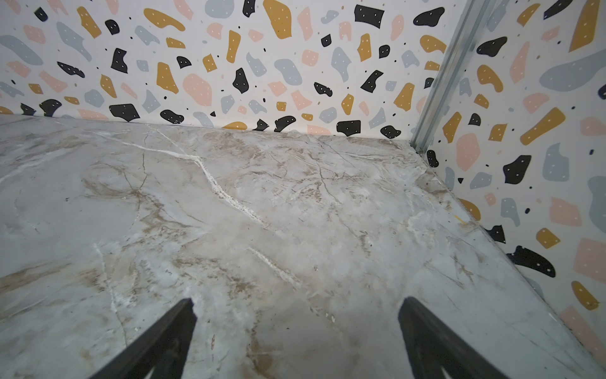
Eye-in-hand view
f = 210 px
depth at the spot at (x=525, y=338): 18.4 cm
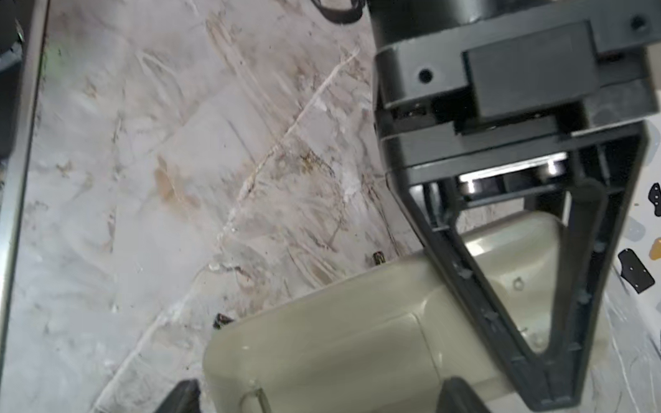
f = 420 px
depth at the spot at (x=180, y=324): 32.3 cm
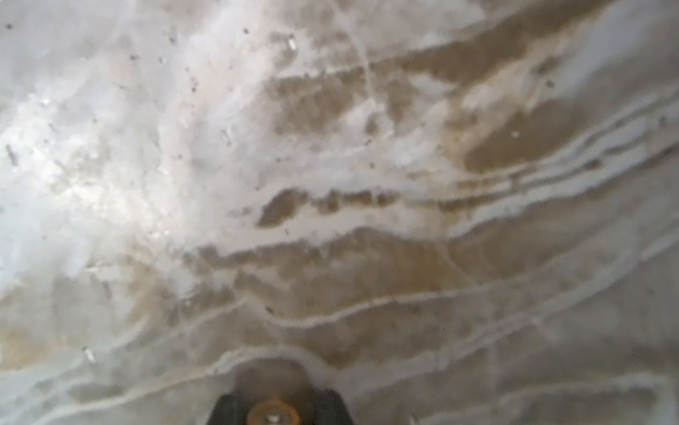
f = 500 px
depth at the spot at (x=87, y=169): 8.5 cm
